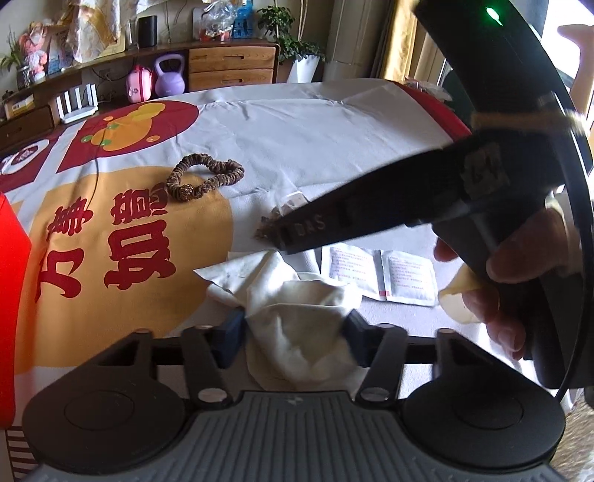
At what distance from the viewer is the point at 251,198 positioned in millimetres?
231

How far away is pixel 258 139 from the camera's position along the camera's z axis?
0.334m

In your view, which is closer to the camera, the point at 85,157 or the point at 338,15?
the point at 85,157

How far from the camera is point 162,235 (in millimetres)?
202

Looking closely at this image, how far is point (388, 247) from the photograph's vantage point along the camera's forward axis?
22.6 cm

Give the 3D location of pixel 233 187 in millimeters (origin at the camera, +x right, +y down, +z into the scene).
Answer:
(-58, -57, 256)

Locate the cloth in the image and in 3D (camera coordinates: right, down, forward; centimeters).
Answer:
[297,323], at (0.2, 3.8, 13.5)

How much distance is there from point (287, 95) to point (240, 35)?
1404 millimetres

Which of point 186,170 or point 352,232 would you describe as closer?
point 352,232

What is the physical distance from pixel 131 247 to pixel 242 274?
100 millimetres

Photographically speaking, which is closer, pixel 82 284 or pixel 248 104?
pixel 82 284

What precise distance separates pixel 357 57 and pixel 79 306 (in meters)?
1.849

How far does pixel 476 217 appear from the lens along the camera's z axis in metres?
0.087

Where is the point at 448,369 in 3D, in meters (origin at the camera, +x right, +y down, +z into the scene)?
(0.042, 0.034, 0.063)

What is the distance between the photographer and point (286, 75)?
4.798 feet

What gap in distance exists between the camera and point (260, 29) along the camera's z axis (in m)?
1.356

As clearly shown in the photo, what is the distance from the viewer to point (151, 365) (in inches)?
2.75

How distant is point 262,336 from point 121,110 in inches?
19.22
